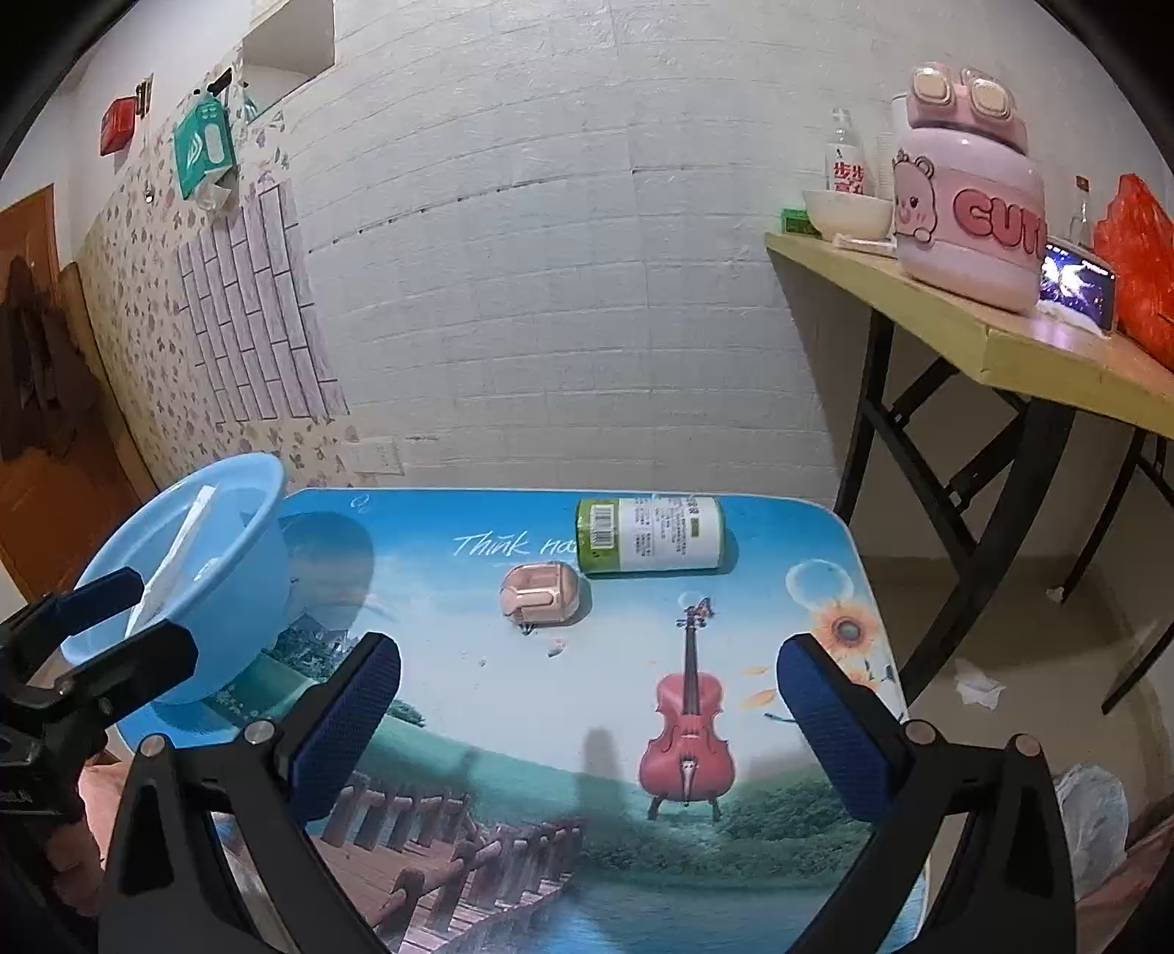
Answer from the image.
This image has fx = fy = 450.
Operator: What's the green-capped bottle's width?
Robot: My estimate is 0.050 m.
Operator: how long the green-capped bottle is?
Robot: My estimate is 0.093 m.
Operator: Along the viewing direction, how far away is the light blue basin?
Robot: Roughly 0.205 m from the viewpoint.
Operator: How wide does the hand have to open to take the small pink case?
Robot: 0.047 m wide.
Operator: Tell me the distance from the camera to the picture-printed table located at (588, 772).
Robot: Somewhere near 0.188 m.
